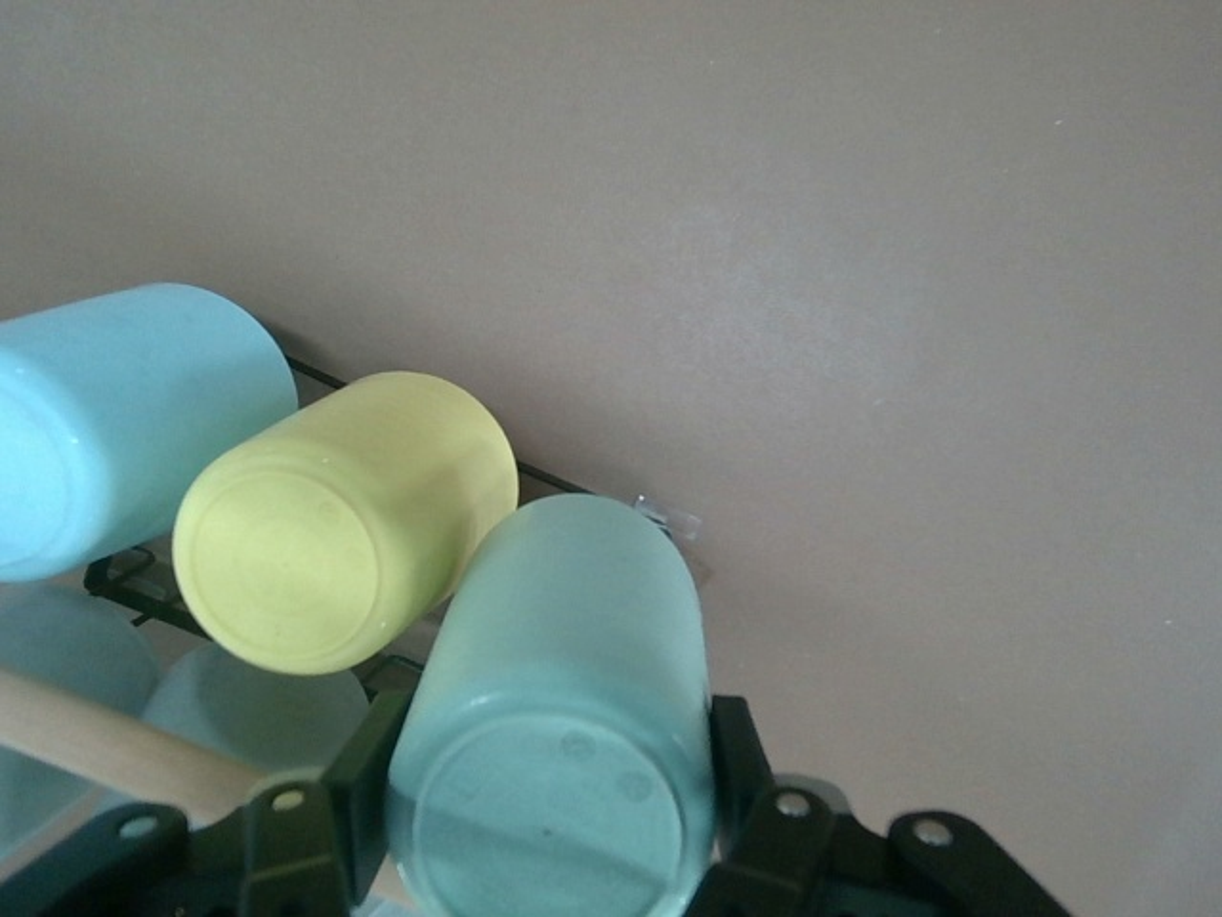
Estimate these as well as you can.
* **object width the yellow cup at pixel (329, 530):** 2 in
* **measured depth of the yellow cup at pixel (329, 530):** 7 in
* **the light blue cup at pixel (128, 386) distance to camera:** 7 in
